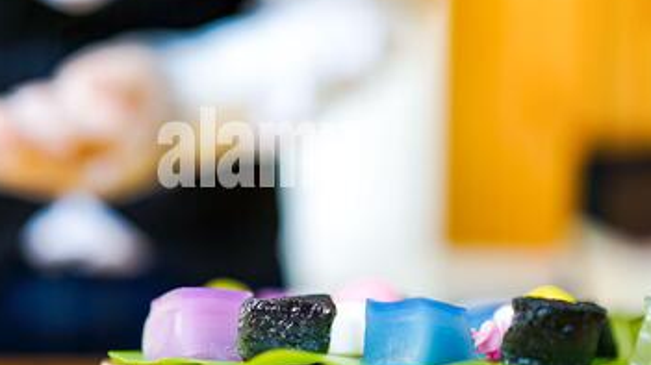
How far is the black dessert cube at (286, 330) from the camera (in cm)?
51.2
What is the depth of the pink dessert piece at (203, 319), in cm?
52.9
